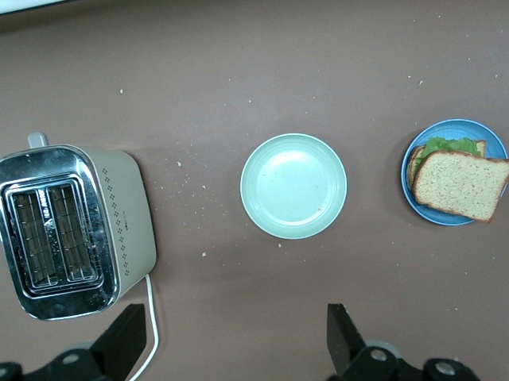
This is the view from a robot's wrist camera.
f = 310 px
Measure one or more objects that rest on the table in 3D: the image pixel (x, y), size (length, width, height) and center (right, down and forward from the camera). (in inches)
blue plate: [293, 186], [7.7, 7.6, 0.7], [2.9, -0.3, 23.3] in

